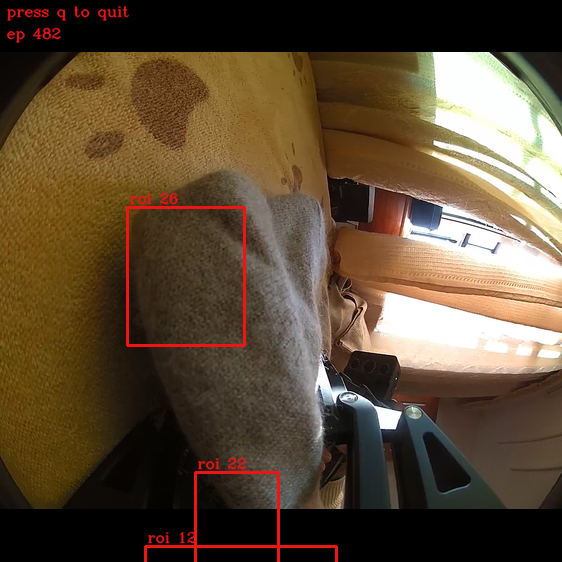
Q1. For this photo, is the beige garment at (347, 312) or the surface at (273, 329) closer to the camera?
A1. the surface at (273, 329)

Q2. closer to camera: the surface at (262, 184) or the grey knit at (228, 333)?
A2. the grey knit at (228, 333)

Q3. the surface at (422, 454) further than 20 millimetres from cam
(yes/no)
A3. yes

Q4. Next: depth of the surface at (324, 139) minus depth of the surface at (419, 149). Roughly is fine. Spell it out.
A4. sixty-four millimetres

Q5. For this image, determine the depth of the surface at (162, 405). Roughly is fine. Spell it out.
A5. seventy-one millimetres

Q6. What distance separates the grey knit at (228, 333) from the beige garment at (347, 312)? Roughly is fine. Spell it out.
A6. four hundred sixty-two millimetres

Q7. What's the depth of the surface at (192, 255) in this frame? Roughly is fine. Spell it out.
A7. fifty-three millimetres

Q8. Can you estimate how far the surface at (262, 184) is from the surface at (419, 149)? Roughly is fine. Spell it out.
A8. two hundred forty-six millimetres

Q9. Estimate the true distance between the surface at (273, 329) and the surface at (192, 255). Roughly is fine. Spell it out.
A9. thirty millimetres

